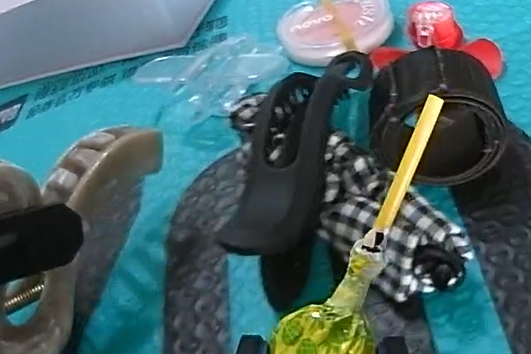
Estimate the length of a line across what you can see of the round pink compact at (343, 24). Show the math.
True span ≈ 5.3 cm
Edges: (282, 43), (390, 10)
Span in the image = √((390 - 282)² + (43 - 10)²) = 113 px
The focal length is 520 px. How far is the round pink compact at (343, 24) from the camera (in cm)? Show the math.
Distance = focal length · true span / span in the image = 520 · 5.3 / 113 = 24.4 cm
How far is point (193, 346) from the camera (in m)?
0.153
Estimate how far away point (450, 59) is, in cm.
14.9
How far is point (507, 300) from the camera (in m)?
0.137
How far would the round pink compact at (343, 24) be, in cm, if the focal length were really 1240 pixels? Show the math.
Distance = focal length · true span / span in the image = 1240 · 5.3 / 113 = 58.2 cm
